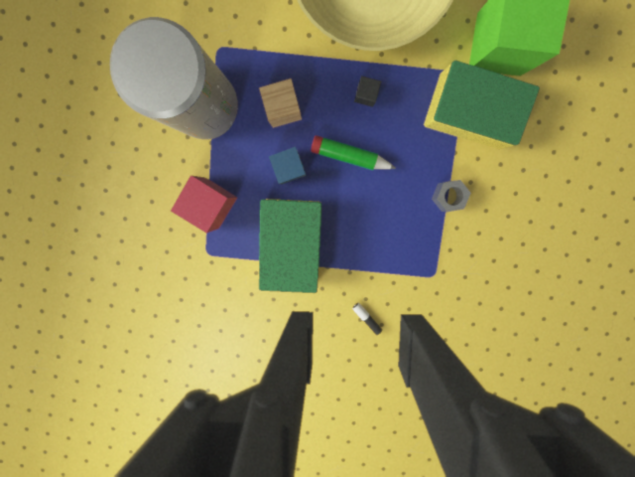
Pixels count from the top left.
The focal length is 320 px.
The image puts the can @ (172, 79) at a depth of 24.8 centimeters.
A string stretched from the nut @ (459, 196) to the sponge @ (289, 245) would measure 19.7 centimeters.
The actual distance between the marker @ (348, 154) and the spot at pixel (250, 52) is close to 15.3 centimeters.
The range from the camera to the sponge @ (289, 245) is 34.0 centimeters.
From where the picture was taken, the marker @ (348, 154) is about 34.5 centimeters away.
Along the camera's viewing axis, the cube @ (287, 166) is 33.5 centimeters out.
